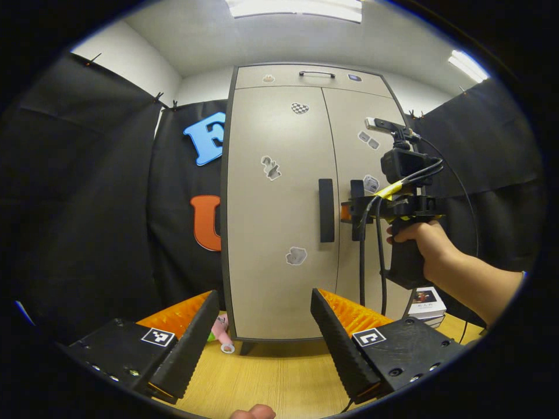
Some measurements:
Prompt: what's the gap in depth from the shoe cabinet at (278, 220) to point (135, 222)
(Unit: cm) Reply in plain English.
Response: Roughly 25 cm.

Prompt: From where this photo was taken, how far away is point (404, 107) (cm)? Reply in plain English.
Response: Somewhere near 108 cm.

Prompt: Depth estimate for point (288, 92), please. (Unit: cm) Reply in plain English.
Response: Approximately 42 cm.

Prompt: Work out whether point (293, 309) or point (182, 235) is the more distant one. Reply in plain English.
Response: Point (182, 235) is further away.

